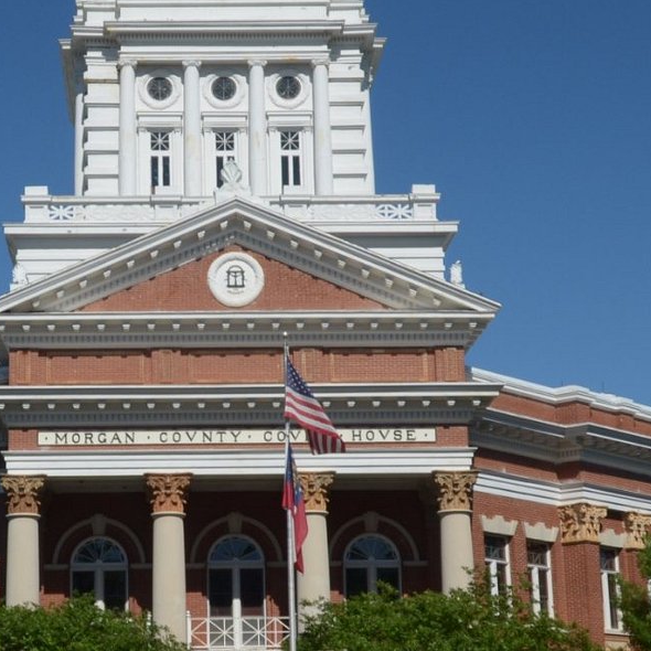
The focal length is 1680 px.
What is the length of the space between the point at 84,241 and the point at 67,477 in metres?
15.9

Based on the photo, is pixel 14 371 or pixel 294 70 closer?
pixel 14 371

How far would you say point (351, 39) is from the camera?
69181 mm

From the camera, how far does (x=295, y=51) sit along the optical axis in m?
68.4

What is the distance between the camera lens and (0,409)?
42.9m

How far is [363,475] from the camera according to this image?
43931 mm

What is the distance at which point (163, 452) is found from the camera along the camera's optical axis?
142 feet

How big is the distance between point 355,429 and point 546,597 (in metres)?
9.43

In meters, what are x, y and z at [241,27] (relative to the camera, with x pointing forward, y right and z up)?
(67.89, -3.41, 12.02)

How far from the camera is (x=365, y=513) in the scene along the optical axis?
46423 millimetres

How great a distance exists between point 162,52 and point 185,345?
26436 mm

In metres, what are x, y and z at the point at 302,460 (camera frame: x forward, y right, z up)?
(43.66, -0.59, -3.51)

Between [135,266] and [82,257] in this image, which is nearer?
[135,266]

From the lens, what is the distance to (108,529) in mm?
45693

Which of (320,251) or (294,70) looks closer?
(320,251)

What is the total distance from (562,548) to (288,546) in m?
17.3

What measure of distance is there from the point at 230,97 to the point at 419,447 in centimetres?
2800

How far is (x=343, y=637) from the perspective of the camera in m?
36.1

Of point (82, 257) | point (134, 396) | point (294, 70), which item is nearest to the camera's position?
point (134, 396)

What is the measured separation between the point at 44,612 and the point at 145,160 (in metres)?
32.9

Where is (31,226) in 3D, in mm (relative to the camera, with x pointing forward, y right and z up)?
(56712, -9995, 3371)

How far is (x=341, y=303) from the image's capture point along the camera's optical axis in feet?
148

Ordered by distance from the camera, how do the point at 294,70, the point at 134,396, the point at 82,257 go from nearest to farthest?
the point at 134,396
the point at 82,257
the point at 294,70
